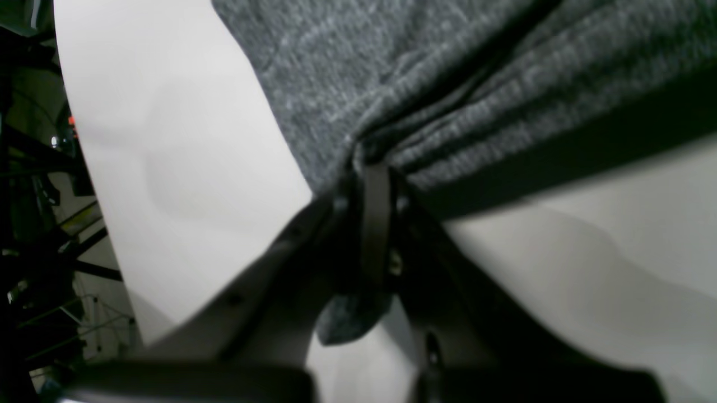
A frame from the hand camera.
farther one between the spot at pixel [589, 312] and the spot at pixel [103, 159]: the spot at pixel [103, 159]
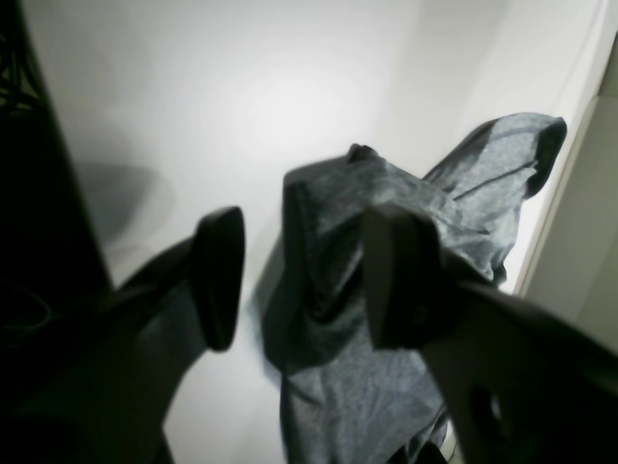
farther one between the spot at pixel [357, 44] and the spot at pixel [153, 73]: the spot at pixel [357, 44]
